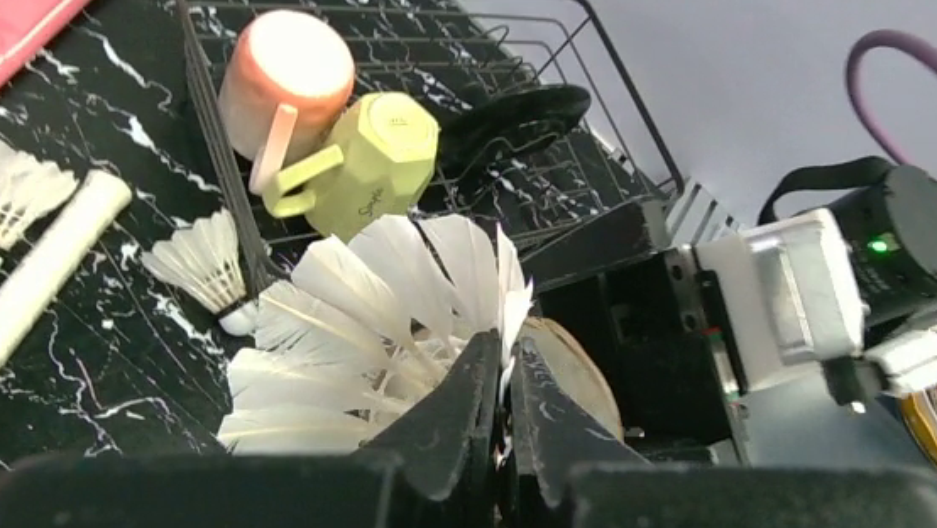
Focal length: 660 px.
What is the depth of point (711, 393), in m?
0.246
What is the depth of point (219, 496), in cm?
3.3
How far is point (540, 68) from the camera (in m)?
0.781
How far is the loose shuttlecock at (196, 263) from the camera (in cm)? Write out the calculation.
True span: about 7.6 cm
Edges: (182, 226), (222, 327)
Apparent span = sqrt((222 - 182)^2 + (327 - 226)^2) = 109 px
Distance from the camera = focal length * true span / apparent span = 660 * 7.6 / 109 = 46.0 cm
